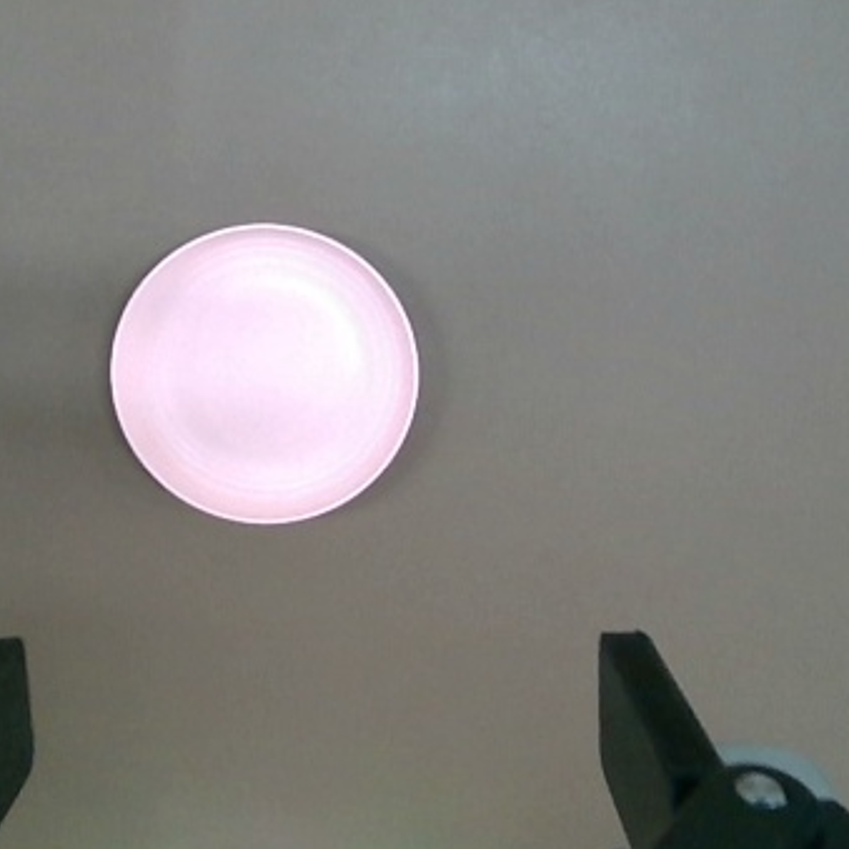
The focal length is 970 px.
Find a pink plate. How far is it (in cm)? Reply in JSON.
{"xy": [264, 349], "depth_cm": 64.0}
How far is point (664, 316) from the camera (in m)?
0.655
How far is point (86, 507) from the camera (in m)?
0.658
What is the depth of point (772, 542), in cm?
68.0
